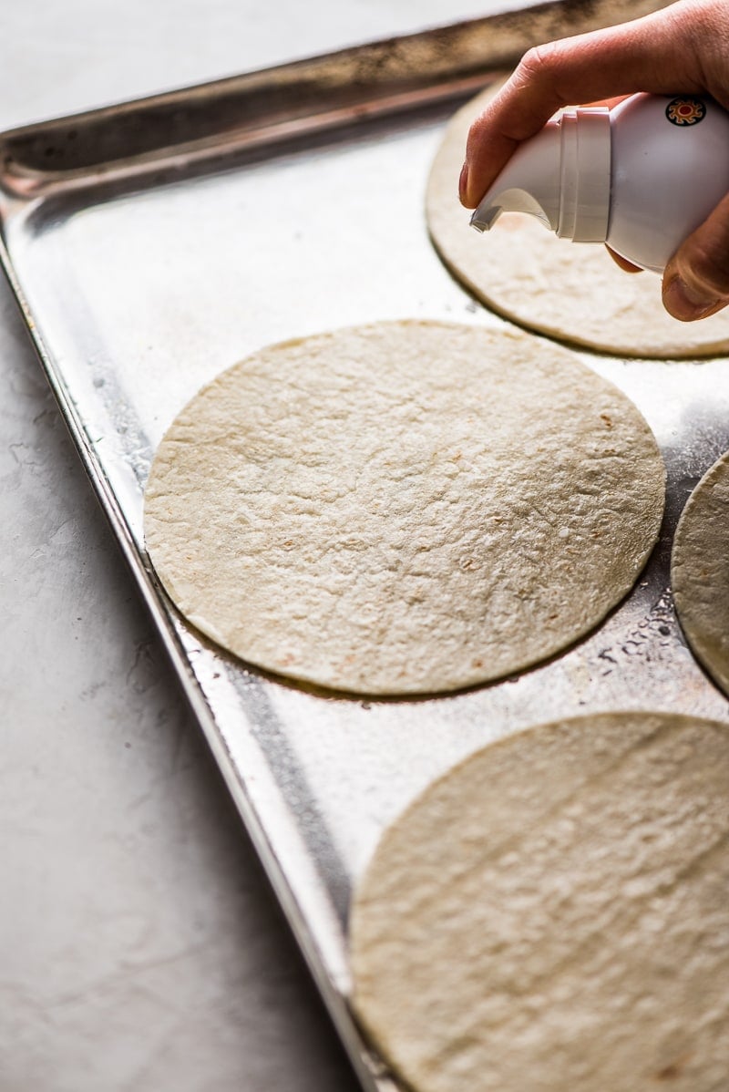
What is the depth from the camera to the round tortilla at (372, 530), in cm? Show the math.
Edges: (144, 501), (665, 501)
Physical span across the view ~ 13.8 cm
Span in the image = 665 - 144 = 521 px
Focal length ~ 2650 px
Depth = focal length * physical span / span in the image = 2650 * 13.8 / 521 = 70.2 cm
